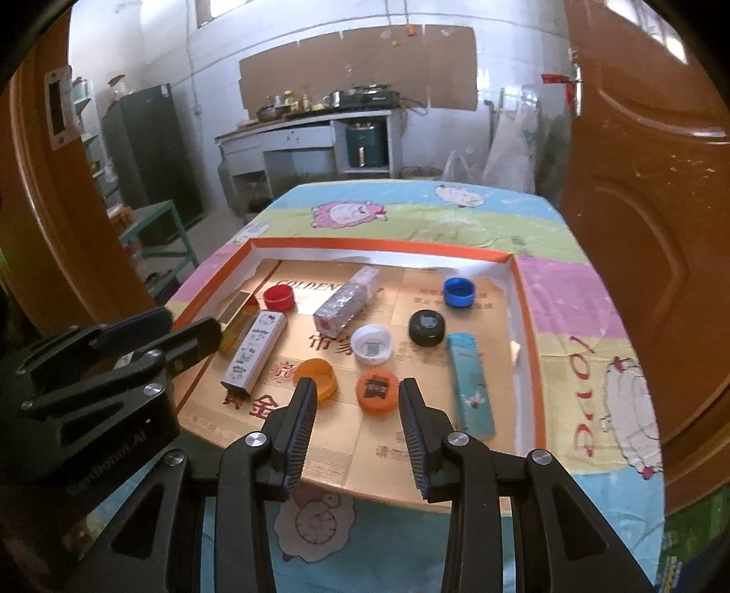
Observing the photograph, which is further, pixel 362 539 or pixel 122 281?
pixel 122 281

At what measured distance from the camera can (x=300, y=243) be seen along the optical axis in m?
0.305

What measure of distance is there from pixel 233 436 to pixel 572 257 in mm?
425

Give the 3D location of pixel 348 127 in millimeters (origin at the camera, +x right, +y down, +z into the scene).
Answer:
(-68, -1094, 1414)

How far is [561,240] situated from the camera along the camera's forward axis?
325 mm

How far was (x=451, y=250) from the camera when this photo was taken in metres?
0.262

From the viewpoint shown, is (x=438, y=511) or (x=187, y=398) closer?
(x=438, y=511)

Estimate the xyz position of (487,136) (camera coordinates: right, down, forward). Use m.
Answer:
(0.865, -1.191, 1.487)

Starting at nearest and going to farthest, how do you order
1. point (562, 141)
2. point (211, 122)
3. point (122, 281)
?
point (122, 281) → point (562, 141) → point (211, 122)

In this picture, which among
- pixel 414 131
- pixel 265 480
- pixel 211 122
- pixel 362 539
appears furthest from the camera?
pixel 211 122

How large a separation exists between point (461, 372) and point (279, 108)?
6.131ft

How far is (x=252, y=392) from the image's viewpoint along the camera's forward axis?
199 mm

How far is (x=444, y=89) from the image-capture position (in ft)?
4.496

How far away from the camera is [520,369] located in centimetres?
18.1

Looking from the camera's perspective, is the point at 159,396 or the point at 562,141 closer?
the point at 159,396

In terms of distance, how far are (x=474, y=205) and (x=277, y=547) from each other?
49.1cm

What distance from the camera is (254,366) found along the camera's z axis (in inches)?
7.94

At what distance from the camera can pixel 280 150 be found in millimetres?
1631

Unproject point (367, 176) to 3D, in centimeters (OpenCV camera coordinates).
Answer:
(4.4, -83.0, 158.5)

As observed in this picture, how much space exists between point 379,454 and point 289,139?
5.728 feet

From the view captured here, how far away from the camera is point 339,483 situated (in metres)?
0.146

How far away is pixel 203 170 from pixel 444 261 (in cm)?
286.8

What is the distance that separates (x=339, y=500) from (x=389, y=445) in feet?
0.154
